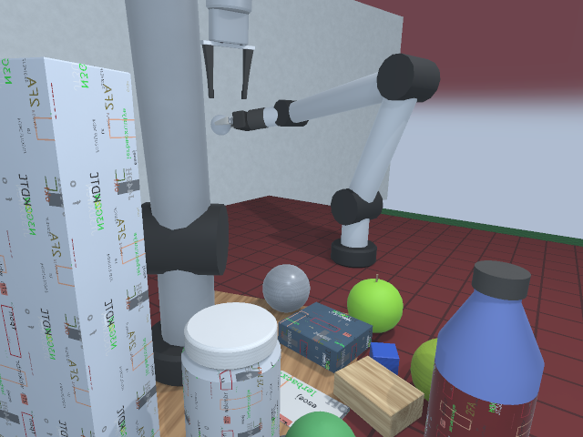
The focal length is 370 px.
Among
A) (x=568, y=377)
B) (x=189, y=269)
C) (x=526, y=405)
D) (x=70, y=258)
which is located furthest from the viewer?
(x=568, y=377)

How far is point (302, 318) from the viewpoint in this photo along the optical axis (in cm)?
45.2

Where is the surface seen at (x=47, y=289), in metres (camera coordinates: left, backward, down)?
(0.131, -0.199, 0.038)

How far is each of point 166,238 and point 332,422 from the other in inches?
8.24

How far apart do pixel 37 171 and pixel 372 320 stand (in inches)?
14.81

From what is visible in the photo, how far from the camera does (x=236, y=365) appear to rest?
216 mm

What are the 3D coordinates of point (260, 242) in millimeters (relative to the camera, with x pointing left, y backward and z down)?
(70, -821, 54)

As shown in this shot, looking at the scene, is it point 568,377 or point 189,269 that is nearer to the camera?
point 189,269

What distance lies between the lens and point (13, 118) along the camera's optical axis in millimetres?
178

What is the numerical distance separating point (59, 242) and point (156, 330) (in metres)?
0.247

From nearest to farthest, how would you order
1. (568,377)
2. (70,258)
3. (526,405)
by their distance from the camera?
(70,258)
(526,405)
(568,377)

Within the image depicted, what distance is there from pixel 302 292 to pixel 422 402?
0.667ft

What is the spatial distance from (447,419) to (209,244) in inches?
9.08

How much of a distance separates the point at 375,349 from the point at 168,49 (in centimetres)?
34.7

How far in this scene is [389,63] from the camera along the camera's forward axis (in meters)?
0.561

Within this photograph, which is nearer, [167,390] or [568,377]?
[167,390]

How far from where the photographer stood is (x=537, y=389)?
218 mm

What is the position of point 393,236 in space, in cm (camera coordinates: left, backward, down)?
(-24.5, -89.1, 4.3)

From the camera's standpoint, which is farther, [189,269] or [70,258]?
[189,269]

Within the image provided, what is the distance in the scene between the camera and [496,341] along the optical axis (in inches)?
8.40

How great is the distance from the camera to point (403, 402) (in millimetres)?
321

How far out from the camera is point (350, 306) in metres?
0.468

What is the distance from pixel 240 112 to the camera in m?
0.981
